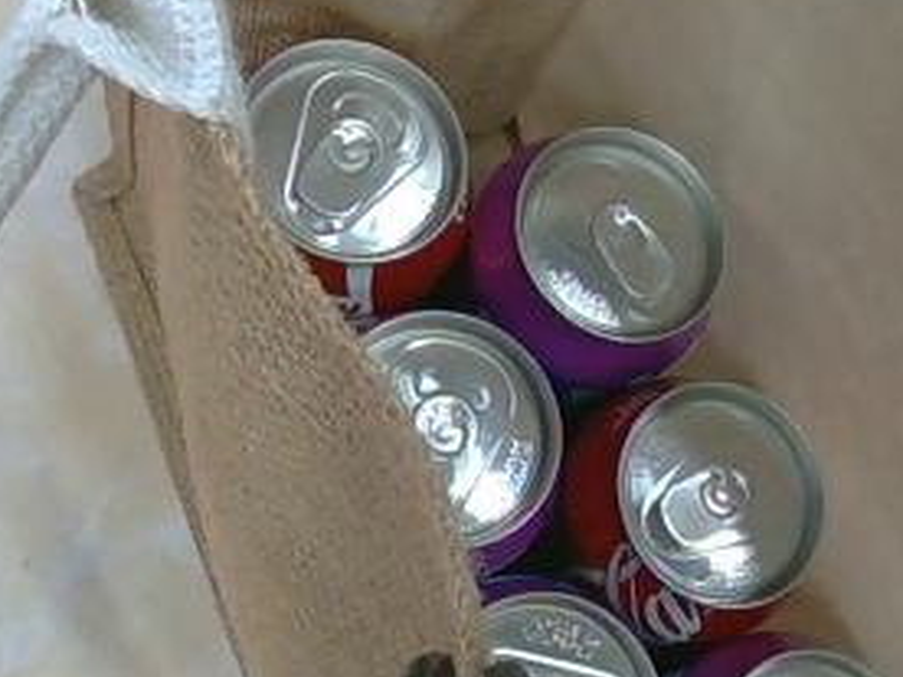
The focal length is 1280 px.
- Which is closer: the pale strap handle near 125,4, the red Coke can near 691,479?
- Depth-wise, of the pale strap handle near 125,4 and the red Coke can near 691,479, the nearer is the pale strap handle.
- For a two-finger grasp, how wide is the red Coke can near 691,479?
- The width of the red Coke can near 691,479 is 2.4 inches.
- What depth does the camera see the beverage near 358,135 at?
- Relative to the camera, the beverage near 358,135 sits at a depth of 11.2 inches.
